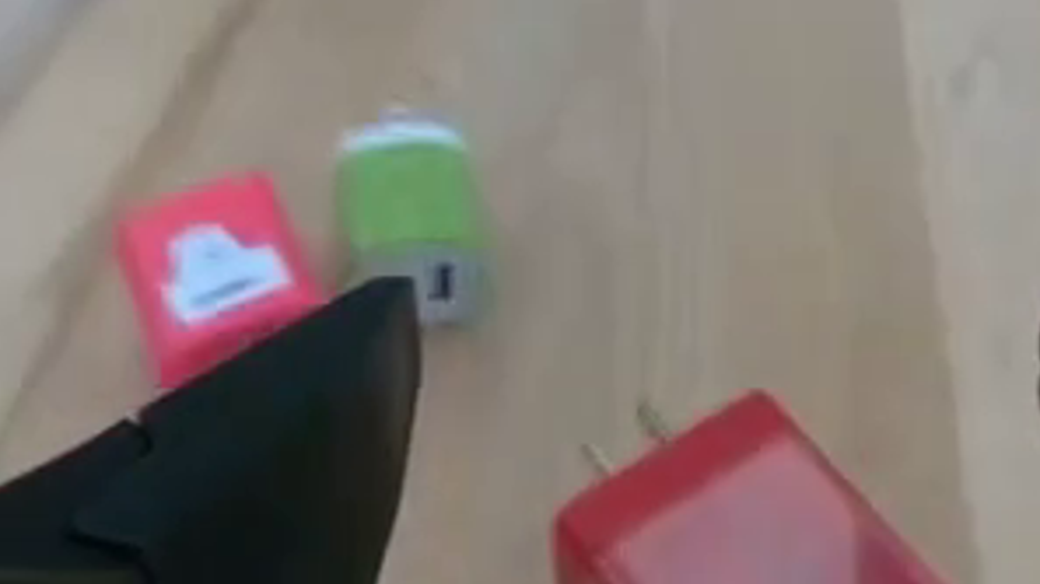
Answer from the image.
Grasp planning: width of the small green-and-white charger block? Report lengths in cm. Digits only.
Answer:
2.8
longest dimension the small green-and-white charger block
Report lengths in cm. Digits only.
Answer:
4.7
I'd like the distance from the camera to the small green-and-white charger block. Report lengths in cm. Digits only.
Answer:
23.3
